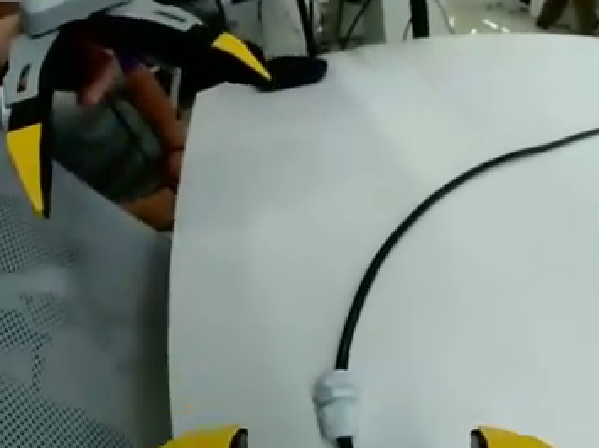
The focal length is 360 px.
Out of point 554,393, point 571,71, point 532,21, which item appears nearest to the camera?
point 554,393

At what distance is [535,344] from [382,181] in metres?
0.171

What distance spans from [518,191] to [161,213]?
58.4 cm

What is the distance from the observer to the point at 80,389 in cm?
18.1

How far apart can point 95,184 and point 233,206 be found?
1.466 ft

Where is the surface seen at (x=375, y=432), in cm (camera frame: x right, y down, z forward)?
(3.5, 10.3, 15.2)

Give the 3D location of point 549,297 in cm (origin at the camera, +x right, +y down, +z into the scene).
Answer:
(15.1, 4.2, 17.6)

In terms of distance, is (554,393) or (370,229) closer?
(554,393)

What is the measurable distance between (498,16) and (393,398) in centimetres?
413.7

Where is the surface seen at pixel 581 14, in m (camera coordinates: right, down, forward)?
(2.347, -1.973, 1.987)

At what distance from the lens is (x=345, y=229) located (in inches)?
9.89

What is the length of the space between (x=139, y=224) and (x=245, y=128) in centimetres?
16.3

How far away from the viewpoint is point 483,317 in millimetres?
180

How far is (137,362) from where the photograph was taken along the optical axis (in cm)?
22.2

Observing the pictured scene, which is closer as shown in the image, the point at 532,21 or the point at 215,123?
the point at 215,123

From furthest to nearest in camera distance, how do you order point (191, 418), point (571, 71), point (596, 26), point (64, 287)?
point (596, 26) → point (571, 71) → point (64, 287) → point (191, 418)

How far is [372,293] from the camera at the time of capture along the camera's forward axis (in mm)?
210

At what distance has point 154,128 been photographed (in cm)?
70.5

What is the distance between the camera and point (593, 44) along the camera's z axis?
481mm

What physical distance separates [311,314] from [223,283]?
0.069m

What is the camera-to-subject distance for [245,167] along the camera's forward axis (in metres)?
0.337

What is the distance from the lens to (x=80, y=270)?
0.231m

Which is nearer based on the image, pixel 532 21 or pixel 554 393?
pixel 554 393
